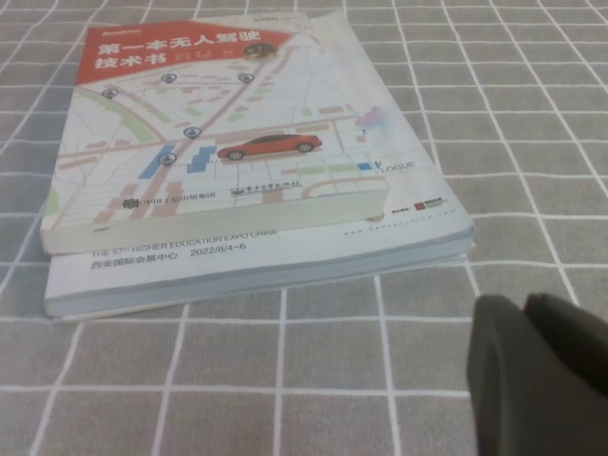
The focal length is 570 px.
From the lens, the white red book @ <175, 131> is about 33.9 centimeters away.
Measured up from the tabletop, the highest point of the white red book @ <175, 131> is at 3.7 centimeters.
